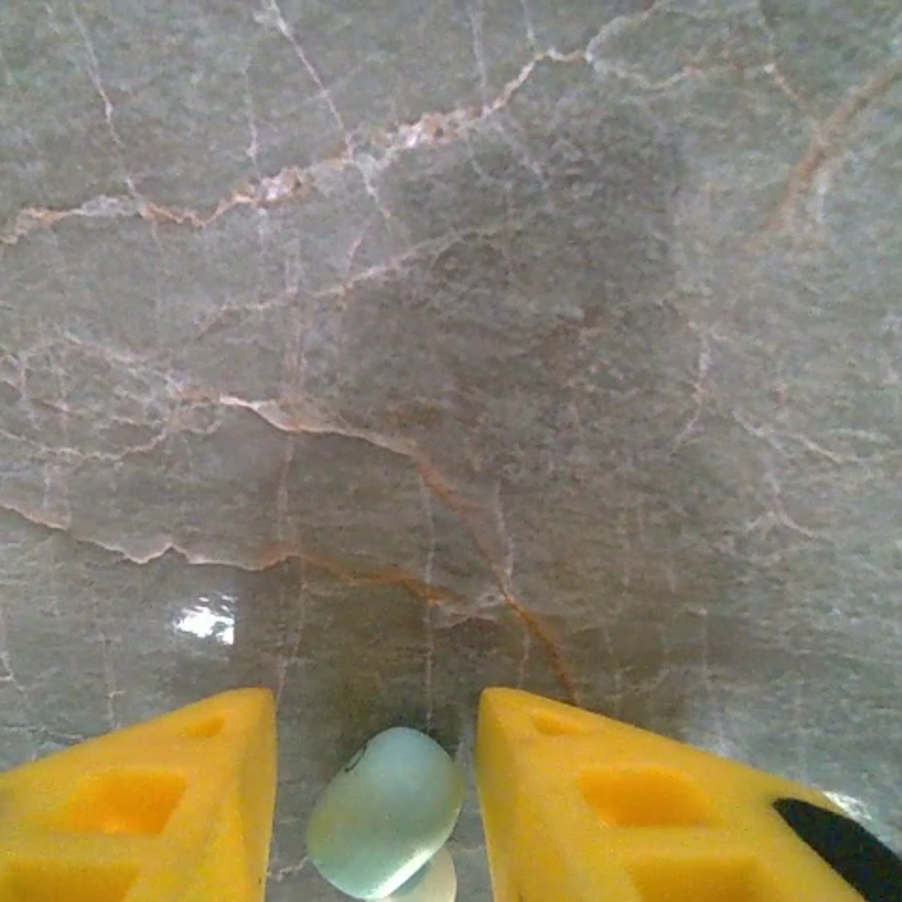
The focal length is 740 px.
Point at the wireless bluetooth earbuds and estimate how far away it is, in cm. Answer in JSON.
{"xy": [388, 808], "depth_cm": 8.5}
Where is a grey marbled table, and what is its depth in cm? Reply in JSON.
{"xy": [369, 320], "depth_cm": 8.3}
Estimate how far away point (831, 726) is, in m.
0.08
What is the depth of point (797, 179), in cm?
7.1
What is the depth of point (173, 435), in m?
0.09
